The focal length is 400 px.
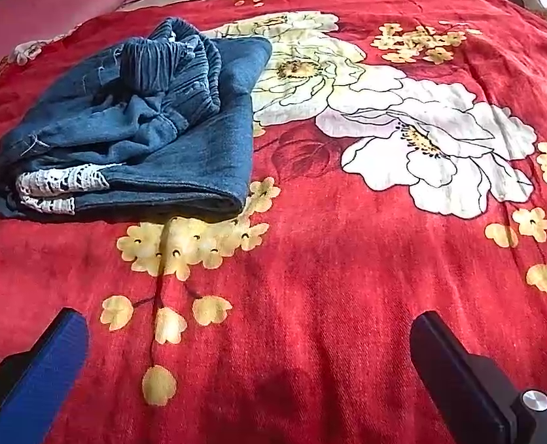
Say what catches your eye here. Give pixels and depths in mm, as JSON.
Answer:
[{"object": "bedspread", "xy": [384, 329], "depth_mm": 151}]

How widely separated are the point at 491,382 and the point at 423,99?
0.781 ft

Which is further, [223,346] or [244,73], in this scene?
[244,73]

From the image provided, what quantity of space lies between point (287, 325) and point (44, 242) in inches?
6.19

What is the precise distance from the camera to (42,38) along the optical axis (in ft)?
2.223

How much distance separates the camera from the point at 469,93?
0.873 feet

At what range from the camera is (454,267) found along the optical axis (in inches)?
6.55

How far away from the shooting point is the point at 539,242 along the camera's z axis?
16.8cm

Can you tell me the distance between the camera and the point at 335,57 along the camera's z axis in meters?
0.346

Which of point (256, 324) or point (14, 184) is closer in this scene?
point (256, 324)

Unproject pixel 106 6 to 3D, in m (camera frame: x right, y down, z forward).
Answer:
(-0.408, -0.533, 0.827)

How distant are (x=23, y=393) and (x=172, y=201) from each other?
0.469 ft

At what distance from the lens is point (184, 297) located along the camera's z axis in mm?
177

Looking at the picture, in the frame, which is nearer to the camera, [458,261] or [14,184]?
[458,261]

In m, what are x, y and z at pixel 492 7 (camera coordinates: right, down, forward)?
(0.293, -0.275, 0.415)

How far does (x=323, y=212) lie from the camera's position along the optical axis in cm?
20.2

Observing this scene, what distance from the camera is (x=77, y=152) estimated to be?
0.226 m

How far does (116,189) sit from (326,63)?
221mm
